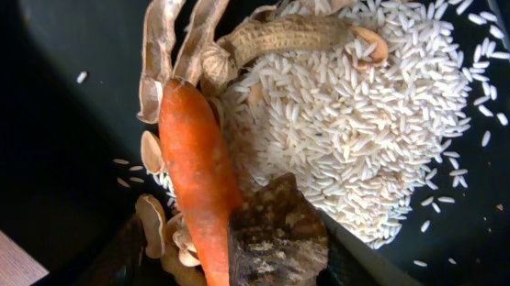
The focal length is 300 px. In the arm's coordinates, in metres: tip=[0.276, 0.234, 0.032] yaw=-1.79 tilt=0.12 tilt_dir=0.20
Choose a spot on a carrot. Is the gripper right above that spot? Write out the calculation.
Carrot: at (193, 144)
Spot straight below the gripper: (225, 213)
Gap right in the image ≈ -0.011 m
Gap up in the image ≈ 0.025 m
Image right, in the arm's axes = (cos(yaw), sin(yaw)) = (cos(-1.79), sin(-1.79)) = (-0.217, -0.976)
Image up, in the arm's axes = (-sin(yaw), cos(yaw)) = (0.976, -0.217)
Move = gap right × image right + gap up × image up = -0.011 × (-0.217, -0.976) + 0.025 × (0.976, -0.217) = (0.027, 0.005) m
Target = tip + move = (0.276, 0.234) + (0.027, 0.005) = (0.303, 0.239) m
Length of the move = √(0.027² + 0.005²) = 0.027 m
Lined up (within 0.02 m)? 0.027 ≥ 0.02, so no
